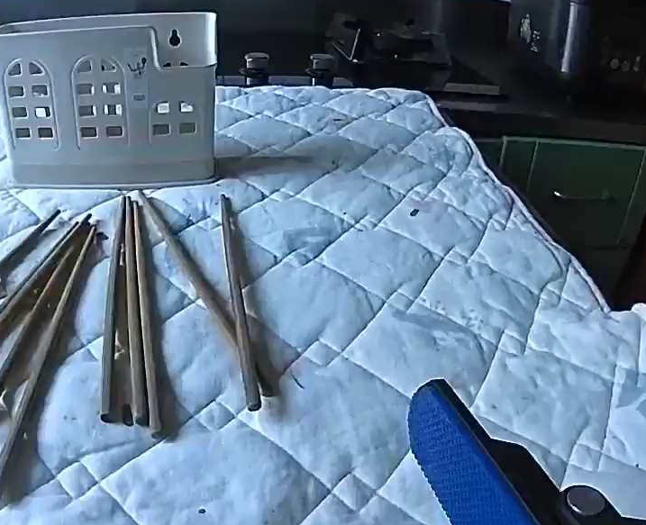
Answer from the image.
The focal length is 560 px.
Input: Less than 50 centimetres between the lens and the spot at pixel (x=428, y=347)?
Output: Yes.
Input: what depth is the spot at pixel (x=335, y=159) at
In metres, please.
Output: The depth is 0.542 metres.
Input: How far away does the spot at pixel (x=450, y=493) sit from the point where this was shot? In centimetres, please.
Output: I'd estimate 9.5 centimetres.
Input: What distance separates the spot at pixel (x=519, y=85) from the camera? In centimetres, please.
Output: 96.9 centimetres, roughly.
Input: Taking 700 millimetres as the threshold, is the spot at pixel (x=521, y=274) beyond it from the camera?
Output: No.
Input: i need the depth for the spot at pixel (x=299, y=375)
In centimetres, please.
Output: I'd say 29.9 centimetres.
